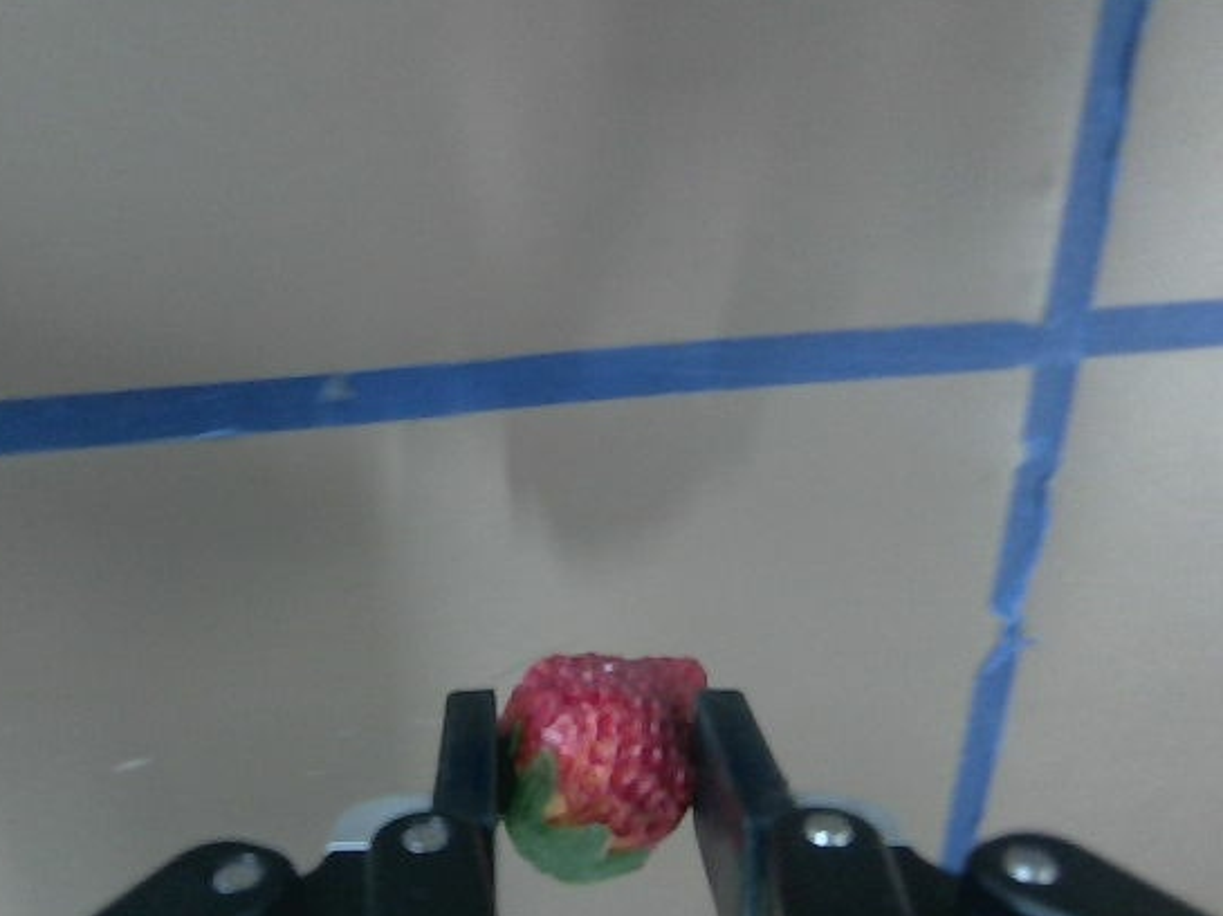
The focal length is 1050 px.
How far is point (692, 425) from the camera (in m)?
0.196
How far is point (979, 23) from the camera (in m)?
0.172
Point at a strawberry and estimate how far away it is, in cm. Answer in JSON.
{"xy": [598, 726], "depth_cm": 14.2}
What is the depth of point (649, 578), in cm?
20.9
